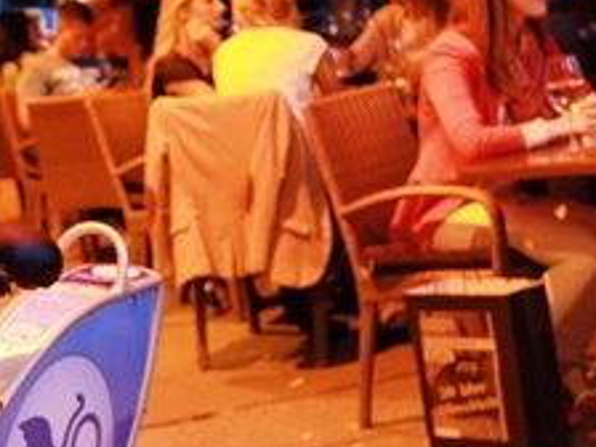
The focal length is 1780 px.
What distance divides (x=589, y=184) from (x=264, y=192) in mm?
1378

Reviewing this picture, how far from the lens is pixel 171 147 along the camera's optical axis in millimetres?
7130

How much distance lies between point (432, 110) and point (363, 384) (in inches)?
37.6

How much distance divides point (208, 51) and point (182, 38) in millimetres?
154

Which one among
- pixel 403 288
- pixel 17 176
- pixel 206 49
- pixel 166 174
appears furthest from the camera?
pixel 17 176

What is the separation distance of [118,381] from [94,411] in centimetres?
10

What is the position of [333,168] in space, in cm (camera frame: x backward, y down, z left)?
(-606, -18, -12)

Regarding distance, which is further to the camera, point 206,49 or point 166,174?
point 206,49

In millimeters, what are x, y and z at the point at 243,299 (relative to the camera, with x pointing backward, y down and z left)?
(-8175, 347, 250)

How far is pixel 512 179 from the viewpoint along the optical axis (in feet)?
19.4

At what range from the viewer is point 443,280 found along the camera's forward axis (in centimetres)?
565

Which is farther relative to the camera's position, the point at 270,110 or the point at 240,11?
the point at 240,11

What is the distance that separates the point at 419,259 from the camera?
5.91m

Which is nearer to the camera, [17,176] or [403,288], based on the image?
[403,288]

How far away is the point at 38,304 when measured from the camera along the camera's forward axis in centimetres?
342

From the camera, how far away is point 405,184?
6.25 meters

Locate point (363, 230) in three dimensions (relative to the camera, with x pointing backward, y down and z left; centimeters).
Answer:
(-615, 2, -22)

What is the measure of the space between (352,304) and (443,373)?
101 inches

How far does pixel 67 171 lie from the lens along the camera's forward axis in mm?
9313

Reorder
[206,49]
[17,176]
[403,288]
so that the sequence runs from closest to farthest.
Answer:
[403,288] < [206,49] < [17,176]

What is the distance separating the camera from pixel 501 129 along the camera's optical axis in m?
5.79

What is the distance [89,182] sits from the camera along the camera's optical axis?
9.29m

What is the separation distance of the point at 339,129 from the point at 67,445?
9.37 feet
